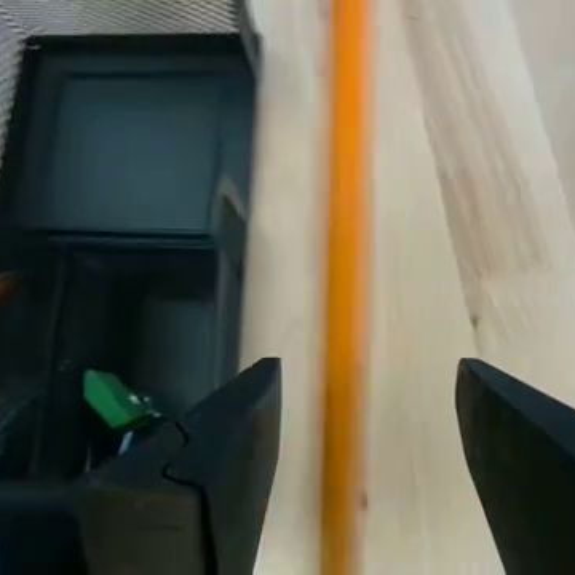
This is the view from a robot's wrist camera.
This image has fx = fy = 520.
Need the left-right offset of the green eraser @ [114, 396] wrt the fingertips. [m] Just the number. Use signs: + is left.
0.075
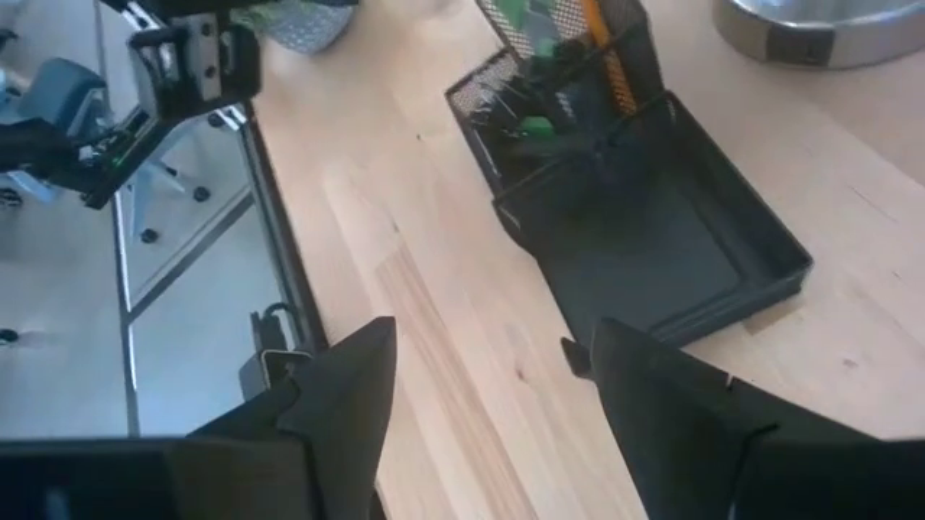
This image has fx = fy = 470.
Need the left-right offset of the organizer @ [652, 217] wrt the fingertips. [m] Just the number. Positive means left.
-0.094
